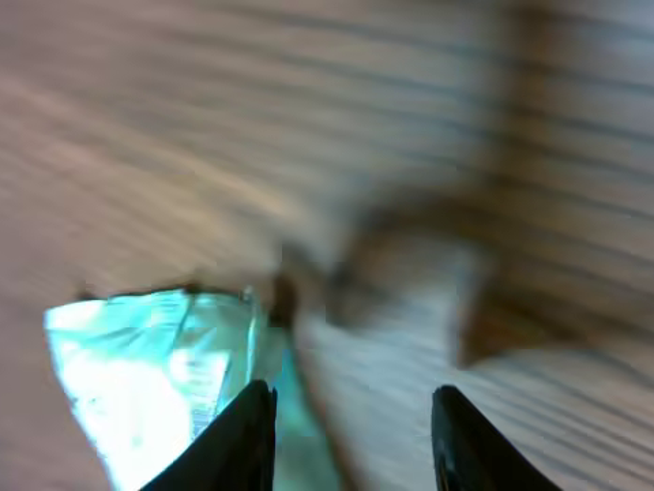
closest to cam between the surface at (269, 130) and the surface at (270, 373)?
surface at (269, 130)

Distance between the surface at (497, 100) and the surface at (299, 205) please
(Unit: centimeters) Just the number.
4.6

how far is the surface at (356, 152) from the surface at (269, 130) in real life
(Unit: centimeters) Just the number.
1.9

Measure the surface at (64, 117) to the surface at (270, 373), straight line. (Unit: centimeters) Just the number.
8.1

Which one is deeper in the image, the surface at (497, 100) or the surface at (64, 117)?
surface at (64, 117)

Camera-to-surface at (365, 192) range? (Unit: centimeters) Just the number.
9.2

